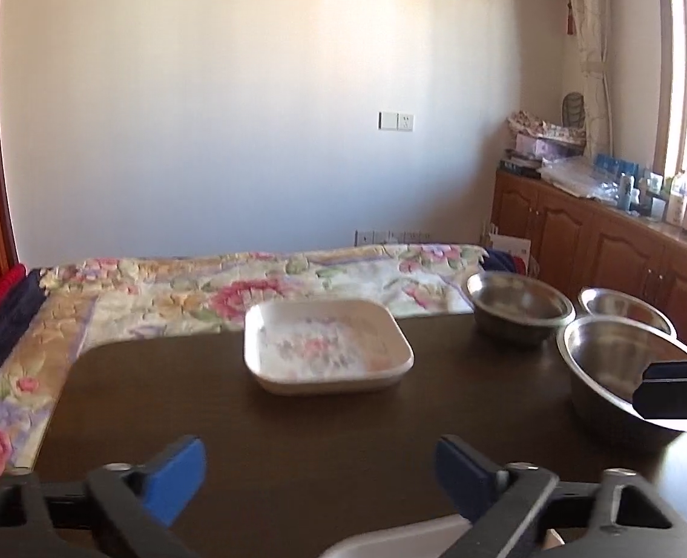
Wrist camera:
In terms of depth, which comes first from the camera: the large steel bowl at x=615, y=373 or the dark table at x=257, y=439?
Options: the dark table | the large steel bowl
the dark table
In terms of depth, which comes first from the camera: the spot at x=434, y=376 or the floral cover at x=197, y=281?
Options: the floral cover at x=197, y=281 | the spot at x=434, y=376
the spot at x=434, y=376
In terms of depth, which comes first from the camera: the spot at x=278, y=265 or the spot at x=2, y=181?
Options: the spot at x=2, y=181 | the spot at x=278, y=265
the spot at x=2, y=181
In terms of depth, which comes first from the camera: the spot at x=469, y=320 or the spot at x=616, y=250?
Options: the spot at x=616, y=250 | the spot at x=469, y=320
the spot at x=469, y=320
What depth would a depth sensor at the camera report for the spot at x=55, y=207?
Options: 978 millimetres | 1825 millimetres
1825 millimetres
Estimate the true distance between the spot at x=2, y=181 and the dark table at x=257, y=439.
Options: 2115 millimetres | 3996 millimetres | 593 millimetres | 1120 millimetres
1120 millimetres
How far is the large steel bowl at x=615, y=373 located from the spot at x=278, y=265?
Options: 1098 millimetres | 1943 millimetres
1098 millimetres
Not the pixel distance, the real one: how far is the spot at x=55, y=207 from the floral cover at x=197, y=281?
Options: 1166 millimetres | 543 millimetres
1166 millimetres
